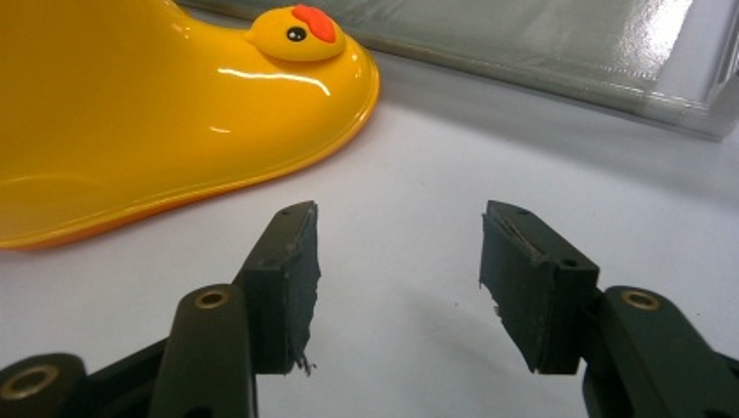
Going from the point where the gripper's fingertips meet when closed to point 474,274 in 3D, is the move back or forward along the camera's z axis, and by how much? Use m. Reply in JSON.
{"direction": "forward", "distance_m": 0.032}

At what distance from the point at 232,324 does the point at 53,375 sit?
0.03 meters

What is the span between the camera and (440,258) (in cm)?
15.0

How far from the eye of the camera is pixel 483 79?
212mm

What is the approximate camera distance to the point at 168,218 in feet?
0.60

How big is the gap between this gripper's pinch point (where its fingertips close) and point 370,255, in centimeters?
4.5

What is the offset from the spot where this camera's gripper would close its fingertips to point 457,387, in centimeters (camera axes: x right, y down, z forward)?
(2.0, 4.9, 0.9)

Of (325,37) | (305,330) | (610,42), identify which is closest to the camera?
(305,330)

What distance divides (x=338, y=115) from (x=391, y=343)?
0.351ft

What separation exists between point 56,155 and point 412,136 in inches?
6.27

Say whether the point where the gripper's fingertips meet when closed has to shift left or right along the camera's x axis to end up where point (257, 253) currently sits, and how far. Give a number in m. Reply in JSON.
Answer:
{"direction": "left", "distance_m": 0.032}

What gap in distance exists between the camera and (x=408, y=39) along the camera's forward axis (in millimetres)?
239

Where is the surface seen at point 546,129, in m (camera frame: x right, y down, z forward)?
(0.087, -0.039, 0.183)

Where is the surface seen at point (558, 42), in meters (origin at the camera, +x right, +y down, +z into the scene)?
(0.112, -0.098, 0.221)

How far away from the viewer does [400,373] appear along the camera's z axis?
0.413 feet

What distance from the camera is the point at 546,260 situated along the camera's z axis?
0.240 feet

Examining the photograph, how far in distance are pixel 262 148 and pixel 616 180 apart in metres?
0.16

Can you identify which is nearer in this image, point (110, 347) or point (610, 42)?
point (110, 347)

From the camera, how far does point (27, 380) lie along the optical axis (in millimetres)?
53

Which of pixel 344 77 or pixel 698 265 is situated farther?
pixel 344 77

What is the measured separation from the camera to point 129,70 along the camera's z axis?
15.9cm

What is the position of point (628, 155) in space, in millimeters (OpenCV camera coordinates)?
(116, -24, 167)

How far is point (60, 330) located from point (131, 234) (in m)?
0.05

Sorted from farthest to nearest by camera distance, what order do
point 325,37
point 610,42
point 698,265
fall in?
point 610,42
point 325,37
point 698,265

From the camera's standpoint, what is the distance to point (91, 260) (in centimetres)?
17.2

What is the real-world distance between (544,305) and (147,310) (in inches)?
5.88
